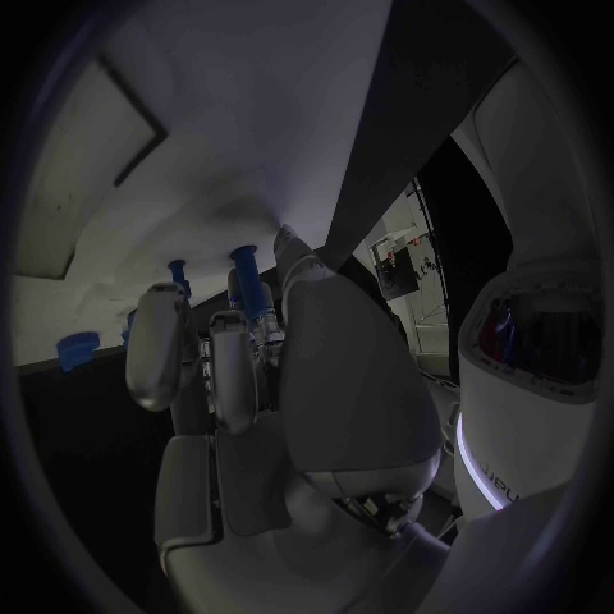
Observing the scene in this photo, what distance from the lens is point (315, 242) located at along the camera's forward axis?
19.7 cm

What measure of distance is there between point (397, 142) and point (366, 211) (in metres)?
0.096

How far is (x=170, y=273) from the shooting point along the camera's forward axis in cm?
9.7

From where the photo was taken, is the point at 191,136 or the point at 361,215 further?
the point at 361,215

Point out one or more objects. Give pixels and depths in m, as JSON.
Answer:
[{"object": "blue peg", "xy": [250, 279], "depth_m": 0.121}]

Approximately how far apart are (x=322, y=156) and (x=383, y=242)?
160.1 centimetres

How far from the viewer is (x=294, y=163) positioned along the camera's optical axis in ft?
0.233

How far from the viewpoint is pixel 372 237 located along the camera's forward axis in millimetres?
1409

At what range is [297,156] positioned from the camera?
68 mm

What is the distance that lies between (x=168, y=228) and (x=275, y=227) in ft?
0.235

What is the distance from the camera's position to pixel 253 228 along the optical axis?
4.10 inches

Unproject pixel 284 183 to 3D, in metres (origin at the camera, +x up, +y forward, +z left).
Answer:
(0.052, 0.082, 0.010)

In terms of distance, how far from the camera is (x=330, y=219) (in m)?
0.152

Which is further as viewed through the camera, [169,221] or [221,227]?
[221,227]

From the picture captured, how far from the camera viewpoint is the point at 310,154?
0.226 ft

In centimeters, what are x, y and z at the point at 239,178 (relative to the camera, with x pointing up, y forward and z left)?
(4.5, 6.4, 2.7)

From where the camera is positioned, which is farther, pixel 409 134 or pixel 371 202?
pixel 371 202

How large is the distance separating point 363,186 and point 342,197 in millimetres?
19
